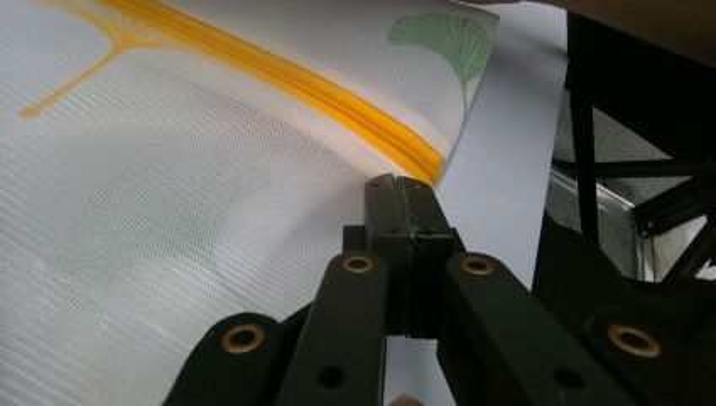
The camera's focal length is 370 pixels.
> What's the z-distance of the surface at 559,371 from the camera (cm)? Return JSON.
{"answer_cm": 4.8}
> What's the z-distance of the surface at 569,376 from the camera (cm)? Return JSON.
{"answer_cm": 4.7}
